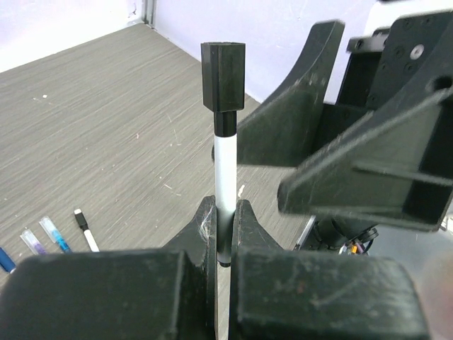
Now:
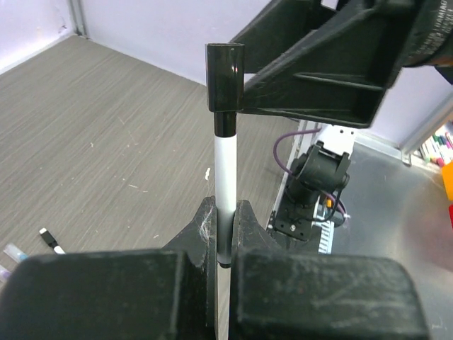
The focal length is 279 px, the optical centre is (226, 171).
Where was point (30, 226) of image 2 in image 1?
[66, 203]
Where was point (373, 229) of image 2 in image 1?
hidden
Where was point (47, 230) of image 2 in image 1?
[81, 212]
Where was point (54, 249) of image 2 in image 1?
[84, 232]
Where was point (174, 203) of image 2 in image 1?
hidden
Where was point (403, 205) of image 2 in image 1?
[430, 269]
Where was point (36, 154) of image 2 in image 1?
[85, 134]
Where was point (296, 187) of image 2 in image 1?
[326, 226]
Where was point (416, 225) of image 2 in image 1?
[440, 295]
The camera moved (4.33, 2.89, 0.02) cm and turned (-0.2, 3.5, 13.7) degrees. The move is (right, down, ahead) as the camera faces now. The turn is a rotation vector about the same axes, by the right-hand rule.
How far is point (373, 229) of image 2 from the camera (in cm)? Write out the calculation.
Match in image 1: hidden, so can't triangulate
Estimated depth ≈ 57.4 cm
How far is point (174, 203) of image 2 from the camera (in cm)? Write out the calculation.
Match in image 1: hidden, so can't triangulate
Estimated depth ≈ 52.5 cm
